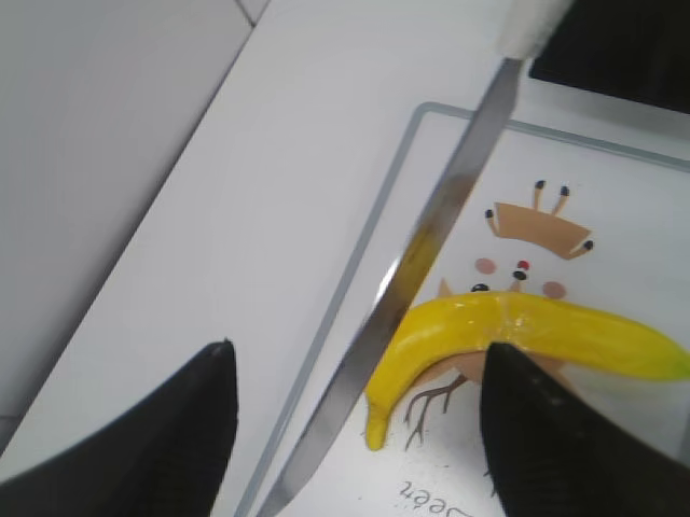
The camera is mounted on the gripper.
Operator: Compute the distance from the fingertips to the banana at pixel (523,330). In meters, please. A rough figure will do.
Robot: 0.20 meters
